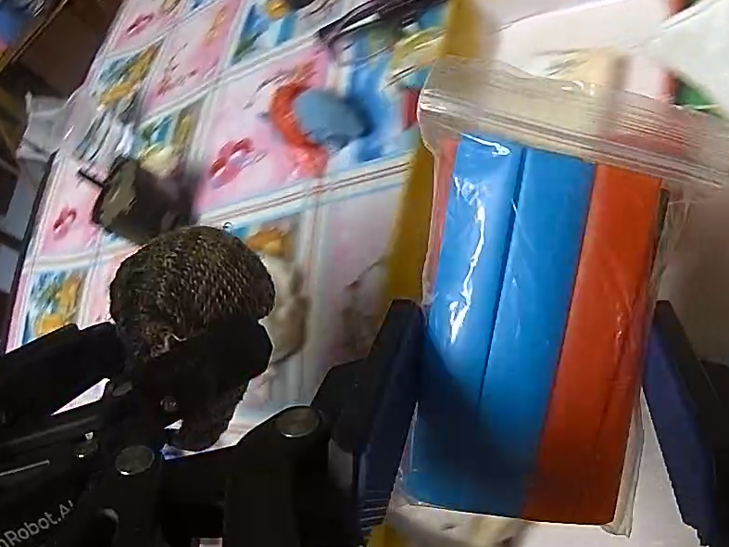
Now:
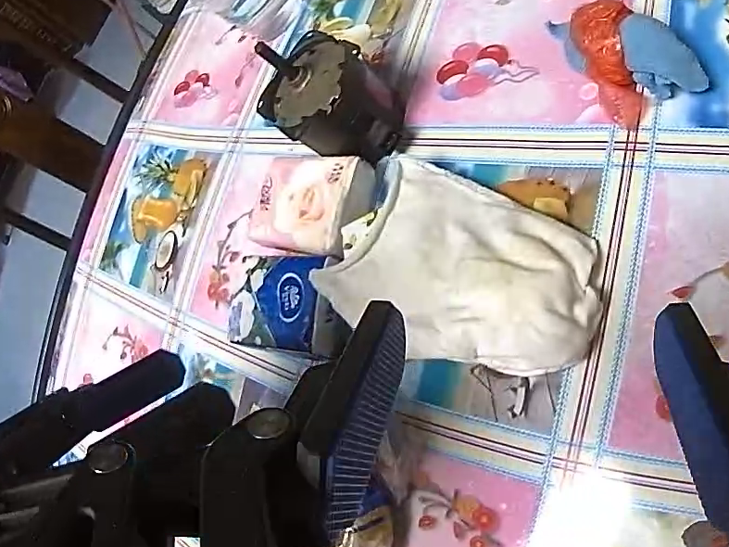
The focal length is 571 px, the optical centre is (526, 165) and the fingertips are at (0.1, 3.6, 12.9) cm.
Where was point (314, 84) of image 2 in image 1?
[120, 194]
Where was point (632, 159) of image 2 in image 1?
[319, 199]
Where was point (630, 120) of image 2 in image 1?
[319, 171]
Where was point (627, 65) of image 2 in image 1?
[302, 129]
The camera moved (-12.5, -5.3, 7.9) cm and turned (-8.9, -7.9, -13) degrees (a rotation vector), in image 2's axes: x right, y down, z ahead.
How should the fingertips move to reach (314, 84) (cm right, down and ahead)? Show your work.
Same point in image 1: (120, 194)
Lens distortion: too large to triangulate
Depth ≈ 29.7 cm
Right of the camera ≈ -11.7 cm
Down from the camera ≈ -4.4 cm
Offset = (right, down, depth) - fingertips = (-11.7, -4.4, 29.7) - (0.1, 3.6, 12.9) = (-11.8, -8.0, 16.8) cm
Between the fingers? no
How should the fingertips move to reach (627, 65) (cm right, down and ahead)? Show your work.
Same point in image 1: (302, 129)
Lens distortion: too large to triangulate
Depth ≈ 26.1 cm
Right of the camera ≈ 4.7 cm
Down from the camera ≈ -4.7 cm
Offset = (right, down, depth) - fingertips = (4.7, -4.7, 26.1) - (0.1, 3.6, 12.9) = (4.6, -8.3, 13.2) cm
Between the fingers? no
